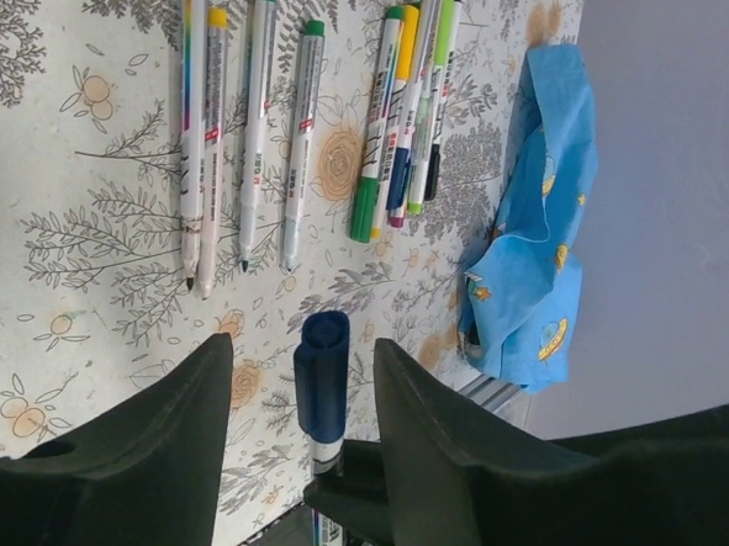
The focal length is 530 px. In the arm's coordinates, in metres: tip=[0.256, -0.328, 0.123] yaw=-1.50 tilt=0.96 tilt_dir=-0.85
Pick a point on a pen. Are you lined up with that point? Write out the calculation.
Pen: pixel (312, 42)
Where the gripper would land, going straight down: (100, 261)
Error right in the image ≈ 0.118 m
Error up in the image ≈ 0.089 m
Image right, in the arm's axes = (cos(yaw), sin(yaw)) = (cos(-1.50), sin(-1.50)) = (0.071, -0.997)
Image up, in the arm's axes = (-sin(yaw), cos(yaw)) = (0.997, 0.071)
Move = error right · image right + error up · image up = 0.118 · (0.071, -0.997) + 0.089 · (0.997, 0.071) = (0.097, -0.111) m
Goal = tip + move = (0.256, -0.328) + (0.097, -0.111) = (0.353, -0.439) m
Length of the move = √(0.097² + (-0.111)²) = 0.147 m
Lined up (within 0.02 m)? 0.147 ≥ 0.02, so no
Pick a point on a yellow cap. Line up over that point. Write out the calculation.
Yellow cap: pixel (217, 15)
Where the gripper would land, going straight down: (100, 261)
Error right in the image ≈ 0.060 m
Error up in the image ≈ 0.096 m
Image right, in the arm's axes = (cos(yaw), sin(yaw)) = (cos(-1.50), sin(-1.50)) = (0.071, -0.997)
Image up, in the arm's axes = (-sin(yaw), cos(yaw)) = (0.997, 0.071)
Move = error right · image right + error up · image up = 0.060 · (0.071, -0.997) + 0.096 · (0.997, 0.071) = (0.100, -0.053) m
Goal = tip + move = (0.256, -0.328) + (0.100, -0.053) = (0.356, -0.381) m
Length of the move = √(0.100² + (-0.053)²) = 0.113 m
Already lined up (within 0.02 m)? 0.113 ≥ 0.02, so no
